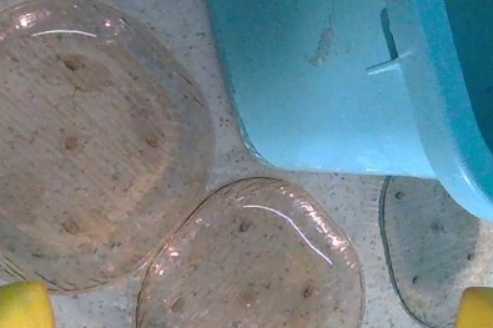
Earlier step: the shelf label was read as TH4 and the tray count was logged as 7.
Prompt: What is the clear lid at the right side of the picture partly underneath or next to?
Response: It is next to the blue plastic container, which partly hides it.

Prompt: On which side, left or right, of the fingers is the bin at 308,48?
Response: Right

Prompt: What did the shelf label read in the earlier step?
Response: The shelf label read TH4.

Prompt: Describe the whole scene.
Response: A pale speckled surface holds three clear, rounded pieces with small bumps, seen from above. A light blue plastic container fills the upper right and partly hides one of them. Yellow gripper tips show at the two bottom corners.

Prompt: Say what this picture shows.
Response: Three clear, rounded plastic or glass pieces and a light blue container sit on a pale speckled surface.

